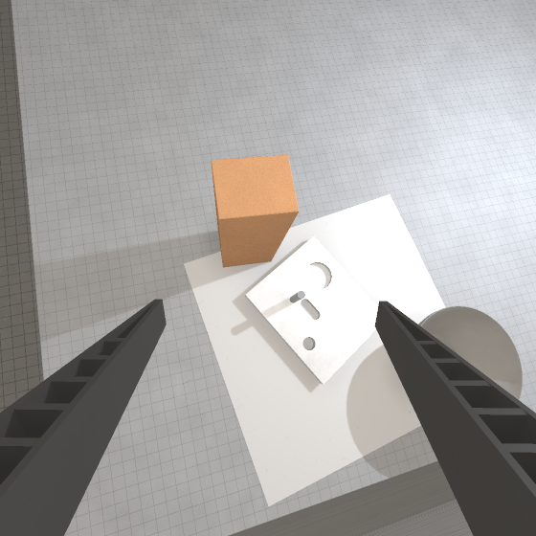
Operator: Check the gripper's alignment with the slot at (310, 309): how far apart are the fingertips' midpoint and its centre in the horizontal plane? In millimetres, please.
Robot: 127 millimeters
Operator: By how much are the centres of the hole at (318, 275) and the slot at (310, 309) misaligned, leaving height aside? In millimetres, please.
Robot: 62 millimeters
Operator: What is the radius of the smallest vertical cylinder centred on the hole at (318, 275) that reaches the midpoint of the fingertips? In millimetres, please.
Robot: 168 millimeters
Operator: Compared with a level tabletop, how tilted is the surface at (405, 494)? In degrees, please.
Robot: 90 degrees
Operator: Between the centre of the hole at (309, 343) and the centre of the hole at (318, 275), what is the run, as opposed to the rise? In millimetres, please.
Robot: 119 millimeters
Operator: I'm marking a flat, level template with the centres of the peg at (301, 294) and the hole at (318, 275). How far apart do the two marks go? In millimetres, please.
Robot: 63 millimeters
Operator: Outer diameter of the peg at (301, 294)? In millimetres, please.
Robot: 12 millimeters
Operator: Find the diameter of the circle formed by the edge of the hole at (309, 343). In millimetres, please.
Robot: 22 millimeters
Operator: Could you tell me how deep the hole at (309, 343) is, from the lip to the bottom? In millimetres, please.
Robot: 14 millimeters
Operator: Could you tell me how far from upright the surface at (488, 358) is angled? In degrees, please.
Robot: 29 degrees
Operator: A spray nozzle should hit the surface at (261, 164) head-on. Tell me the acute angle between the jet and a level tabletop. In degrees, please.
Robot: 90 degrees
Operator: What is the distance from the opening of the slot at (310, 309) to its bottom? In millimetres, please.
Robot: 11 millimeters
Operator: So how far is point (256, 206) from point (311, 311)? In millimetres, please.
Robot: 264 millimeters
